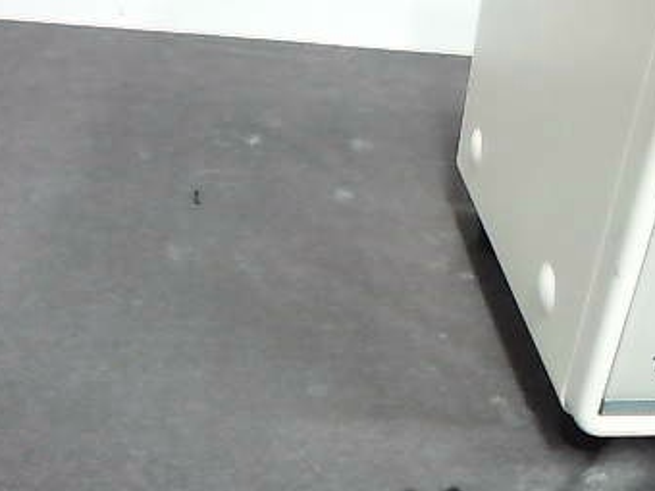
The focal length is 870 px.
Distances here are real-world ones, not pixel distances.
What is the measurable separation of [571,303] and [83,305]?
0.200 metres

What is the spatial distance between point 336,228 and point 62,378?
163 millimetres

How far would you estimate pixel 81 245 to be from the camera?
41.3cm

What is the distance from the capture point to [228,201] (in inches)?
18.21

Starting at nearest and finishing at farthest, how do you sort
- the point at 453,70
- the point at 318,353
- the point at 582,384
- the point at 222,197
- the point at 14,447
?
1. the point at 582,384
2. the point at 14,447
3. the point at 318,353
4. the point at 222,197
5. the point at 453,70

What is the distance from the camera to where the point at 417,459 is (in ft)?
0.981

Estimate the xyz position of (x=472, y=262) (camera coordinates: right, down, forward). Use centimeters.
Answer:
(7.1, 0.8, 42.2)

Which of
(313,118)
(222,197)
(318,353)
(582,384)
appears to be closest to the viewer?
(582,384)

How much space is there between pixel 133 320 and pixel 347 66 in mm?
357

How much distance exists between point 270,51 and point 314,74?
5.5cm

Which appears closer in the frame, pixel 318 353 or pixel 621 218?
pixel 621 218

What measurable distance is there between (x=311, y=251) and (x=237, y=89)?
21.8cm

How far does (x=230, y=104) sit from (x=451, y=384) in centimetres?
30.3

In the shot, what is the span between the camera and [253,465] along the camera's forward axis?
294mm

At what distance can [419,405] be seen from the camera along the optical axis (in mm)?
326

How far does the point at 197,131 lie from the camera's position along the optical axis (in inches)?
21.20

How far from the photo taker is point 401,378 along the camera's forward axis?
340 mm

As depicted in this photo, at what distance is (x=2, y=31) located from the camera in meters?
0.668

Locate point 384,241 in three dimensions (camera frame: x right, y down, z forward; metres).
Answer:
(0.028, -0.002, 0.436)

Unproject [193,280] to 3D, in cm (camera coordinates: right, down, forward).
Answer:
(-5.8, 1.6, 39.4)

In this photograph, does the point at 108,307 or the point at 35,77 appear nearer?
the point at 108,307

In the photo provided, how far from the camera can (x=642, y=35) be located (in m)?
0.231
